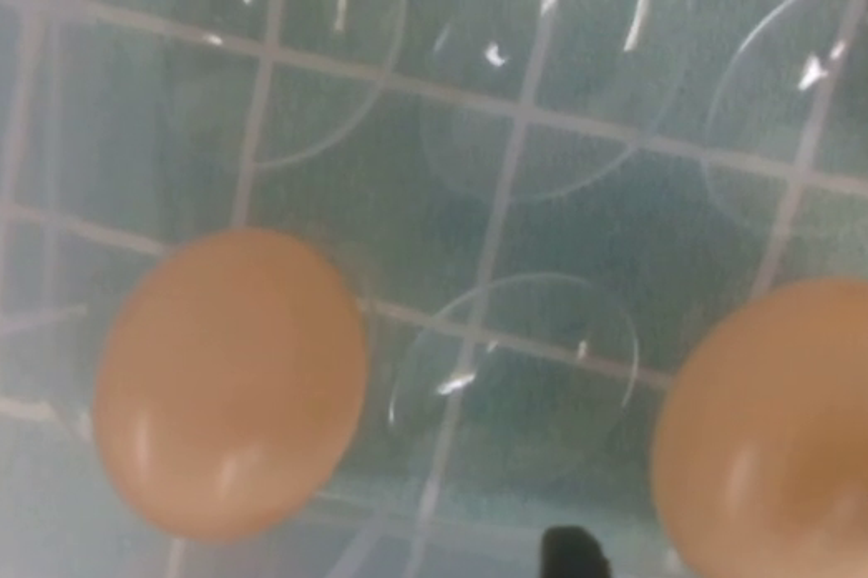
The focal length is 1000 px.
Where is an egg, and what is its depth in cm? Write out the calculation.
Pixel: (234, 366)
Opposite edges: (193, 537), (269, 231)
Apparent span = √((269 − 193)² + (537 − 231)²) = 315 px
Real span ≈ 5.3 cm
Depth = focal length × real span / apparent span = 1000 × 5.3 / 315 = 16.8 cm
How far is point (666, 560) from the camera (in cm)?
19.3
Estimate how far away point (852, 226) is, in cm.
17.5
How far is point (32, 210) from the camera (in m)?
0.201
